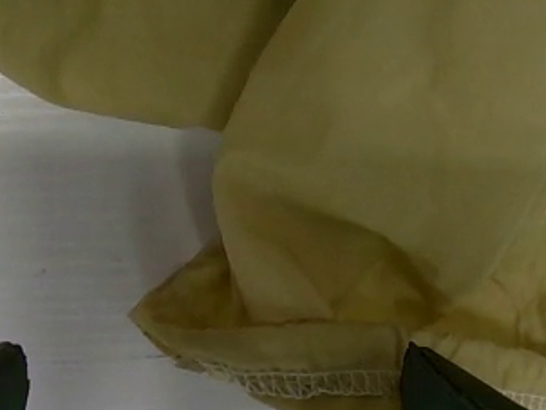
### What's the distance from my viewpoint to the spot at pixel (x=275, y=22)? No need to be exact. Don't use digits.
Sixteen centimetres

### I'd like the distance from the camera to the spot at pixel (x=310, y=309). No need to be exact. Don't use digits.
Sixteen centimetres

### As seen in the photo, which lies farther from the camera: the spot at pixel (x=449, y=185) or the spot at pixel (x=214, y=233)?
The spot at pixel (x=214, y=233)

